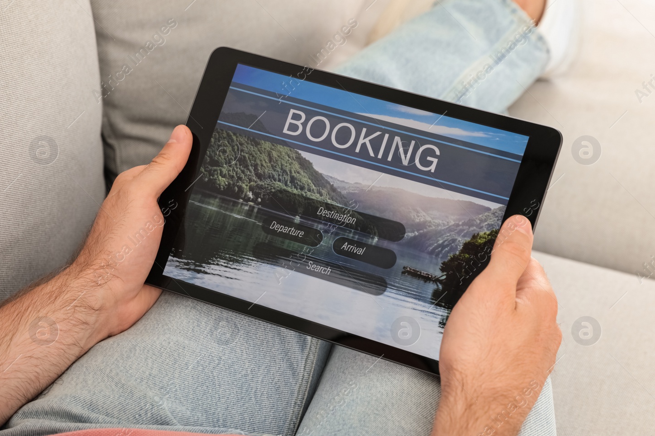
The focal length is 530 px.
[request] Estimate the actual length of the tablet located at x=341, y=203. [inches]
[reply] Around 9.4 in.
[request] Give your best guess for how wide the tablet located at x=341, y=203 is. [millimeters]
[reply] Around 170 mm.
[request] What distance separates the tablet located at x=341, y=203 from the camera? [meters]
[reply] Around 0.336 m.
